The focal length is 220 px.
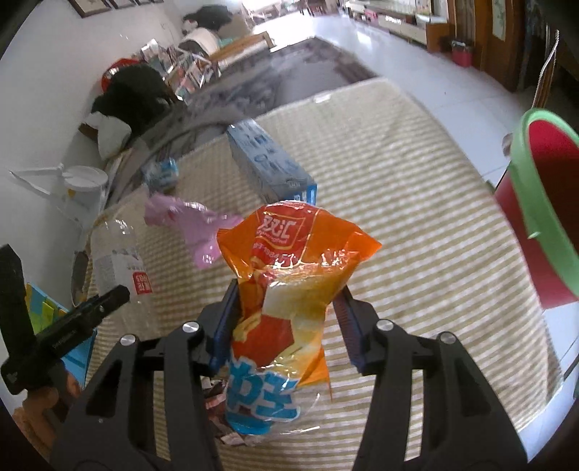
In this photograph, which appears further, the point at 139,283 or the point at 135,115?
the point at 135,115

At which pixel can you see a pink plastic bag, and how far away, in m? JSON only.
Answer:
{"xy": [191, 224], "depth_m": 0.233}

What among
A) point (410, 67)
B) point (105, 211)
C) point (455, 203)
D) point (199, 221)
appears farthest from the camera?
point (410, 67)

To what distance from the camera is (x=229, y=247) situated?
0.12 metres

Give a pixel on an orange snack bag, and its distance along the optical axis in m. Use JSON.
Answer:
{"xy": [289, 275], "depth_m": 0.096}

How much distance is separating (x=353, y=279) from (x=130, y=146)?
77.3 cm

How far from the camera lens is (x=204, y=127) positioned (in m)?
0.39

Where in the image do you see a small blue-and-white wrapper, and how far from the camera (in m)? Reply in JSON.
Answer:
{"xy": [163, 173], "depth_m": 0.309}

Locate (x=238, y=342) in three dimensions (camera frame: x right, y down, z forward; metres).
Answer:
(-0.022, 0.052, 0.090)

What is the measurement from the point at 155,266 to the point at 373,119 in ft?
1.18

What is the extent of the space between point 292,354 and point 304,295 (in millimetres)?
28

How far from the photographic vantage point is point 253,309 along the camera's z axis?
97 mm

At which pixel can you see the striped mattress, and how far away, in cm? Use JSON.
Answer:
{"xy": [415, 216], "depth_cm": 18.1}

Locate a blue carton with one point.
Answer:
[267,163]

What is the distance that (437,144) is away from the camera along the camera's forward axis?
0.656 ft

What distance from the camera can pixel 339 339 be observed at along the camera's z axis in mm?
164

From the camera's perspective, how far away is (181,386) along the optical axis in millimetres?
46

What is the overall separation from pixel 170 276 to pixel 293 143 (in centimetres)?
23.6

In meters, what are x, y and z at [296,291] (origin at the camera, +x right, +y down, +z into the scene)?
(0.004, 0.027, 0.092)

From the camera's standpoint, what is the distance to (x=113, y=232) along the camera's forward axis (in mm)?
182

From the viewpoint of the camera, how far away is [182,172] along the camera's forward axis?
1.133 feet

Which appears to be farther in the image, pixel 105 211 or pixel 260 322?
pixel 105 211
